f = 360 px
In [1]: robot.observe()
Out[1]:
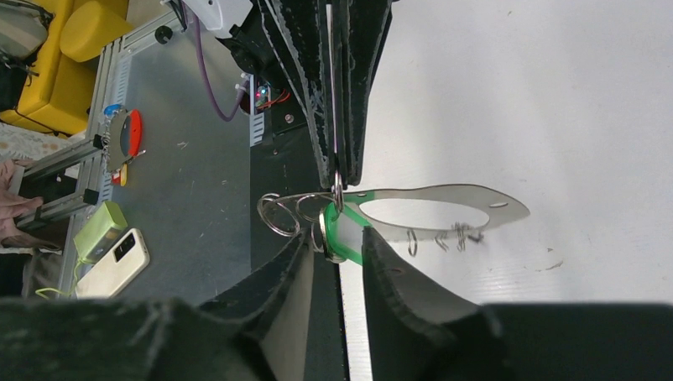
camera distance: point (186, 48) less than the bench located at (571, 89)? no
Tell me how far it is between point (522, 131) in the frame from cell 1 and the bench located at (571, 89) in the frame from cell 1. 6.9 centimetres
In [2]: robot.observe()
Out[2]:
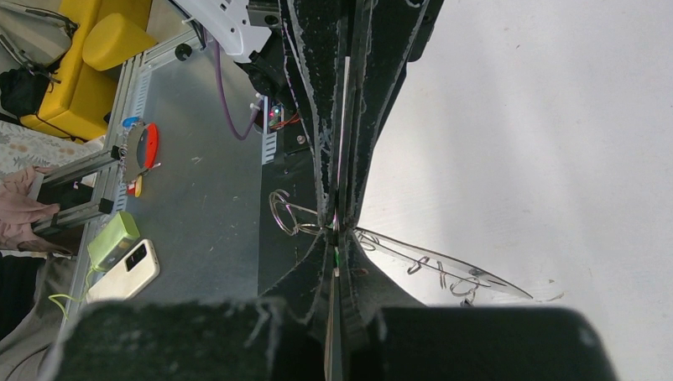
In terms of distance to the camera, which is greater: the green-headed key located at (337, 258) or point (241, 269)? point (241, 269)
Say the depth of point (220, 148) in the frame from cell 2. 66.6 centimetres
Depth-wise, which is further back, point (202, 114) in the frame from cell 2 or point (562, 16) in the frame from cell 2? point (202, 114) in the frame from cell 2
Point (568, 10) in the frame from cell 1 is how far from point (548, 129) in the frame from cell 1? 15.8 centimetres
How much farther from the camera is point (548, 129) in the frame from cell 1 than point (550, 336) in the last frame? 36.6 centimetres
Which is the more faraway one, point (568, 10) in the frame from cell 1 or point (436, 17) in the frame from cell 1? point (436, 17) in the frame from cell 1
